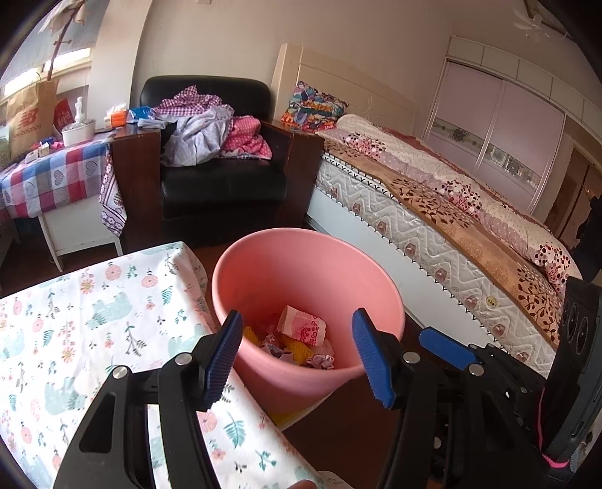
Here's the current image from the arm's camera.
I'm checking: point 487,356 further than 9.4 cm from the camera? yes
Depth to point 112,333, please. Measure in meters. around 0.175 m
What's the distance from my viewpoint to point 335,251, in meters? around 0.340 m
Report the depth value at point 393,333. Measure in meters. around 0.225 m
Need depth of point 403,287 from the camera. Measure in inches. around 33.8 in
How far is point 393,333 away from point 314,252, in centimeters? around 16.7 cm
